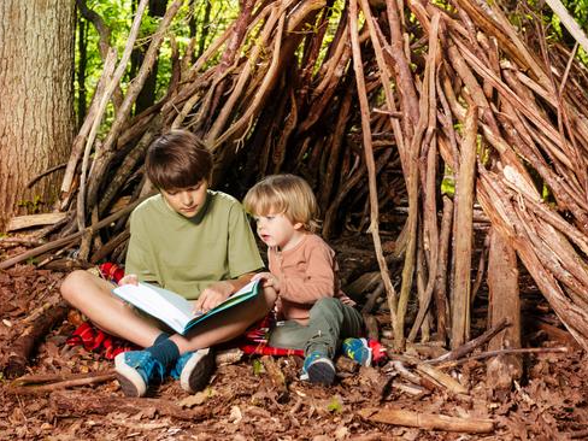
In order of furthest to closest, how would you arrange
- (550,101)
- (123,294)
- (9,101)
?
(9,101) > (550,101) > (123,294)

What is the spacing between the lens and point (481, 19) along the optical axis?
383cm

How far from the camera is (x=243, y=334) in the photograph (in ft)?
11.9

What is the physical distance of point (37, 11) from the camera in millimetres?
4966

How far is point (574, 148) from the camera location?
3552 millimetres

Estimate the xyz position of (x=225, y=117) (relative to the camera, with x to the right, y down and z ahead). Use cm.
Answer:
(-41, -62, 452)

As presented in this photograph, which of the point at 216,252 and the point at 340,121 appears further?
the point at 340,121

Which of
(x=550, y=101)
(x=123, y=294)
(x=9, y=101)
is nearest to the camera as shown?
(x=123, y=294)

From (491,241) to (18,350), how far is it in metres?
2.27

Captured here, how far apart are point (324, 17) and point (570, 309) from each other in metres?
2.44

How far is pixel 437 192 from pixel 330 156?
6.53 ft

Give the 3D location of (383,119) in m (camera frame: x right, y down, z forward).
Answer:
(0.74, -0.83, 6.14)

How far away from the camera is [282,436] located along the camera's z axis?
113 inches

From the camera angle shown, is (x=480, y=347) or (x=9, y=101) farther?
(x=9, y=101)

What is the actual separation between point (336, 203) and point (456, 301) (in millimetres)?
2479

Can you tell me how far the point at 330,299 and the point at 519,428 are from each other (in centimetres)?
107

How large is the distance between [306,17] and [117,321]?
7.13 ft

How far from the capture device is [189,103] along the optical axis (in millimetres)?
4696

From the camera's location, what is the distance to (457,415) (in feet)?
9.91

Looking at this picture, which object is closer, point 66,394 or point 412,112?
point 66,394

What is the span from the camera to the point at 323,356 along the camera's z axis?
3.27 m

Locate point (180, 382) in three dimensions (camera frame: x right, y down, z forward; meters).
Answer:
(-0.49, 0.70, 3.27)

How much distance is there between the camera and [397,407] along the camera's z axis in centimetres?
311
